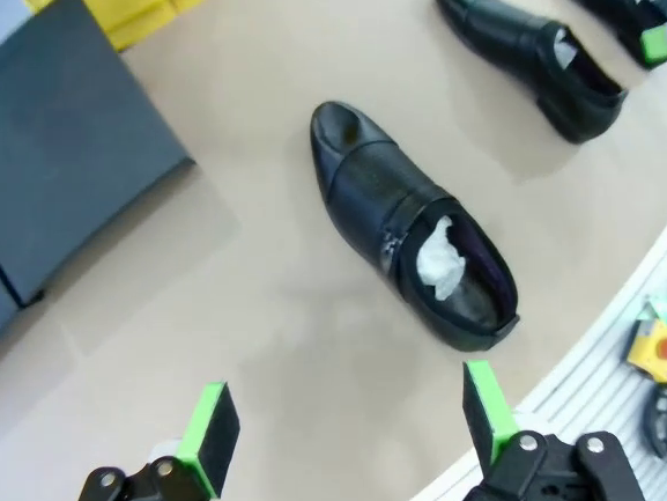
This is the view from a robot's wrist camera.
The point at column 348, row 426 has a depth from the camera of 37.7 cm.
From the viewpoint of this photo, the point at column 347, row 144 is 38.0 cm away.
distance from the point at column 79, row 147 to the point at column 466, row 449 is roughly 47.3 cm
The point at column 136, row 94 lies at roughly 33.8 cm from the camera.
distance from the point at column 348, row 426 to the point at column 503, row 285 is roughly 19.5 cm
Between the point at column 503, row 285 and the point at column 466, row 449, the one lying at greater depth is the point at column 466, row 449.
In the real scene, the point at column 488, row 207 and the point at column 347, row 144 are separated by 16.4 cm, point to point.
The range from the camera to the point at column 488, row 207 is 42.0 cm.
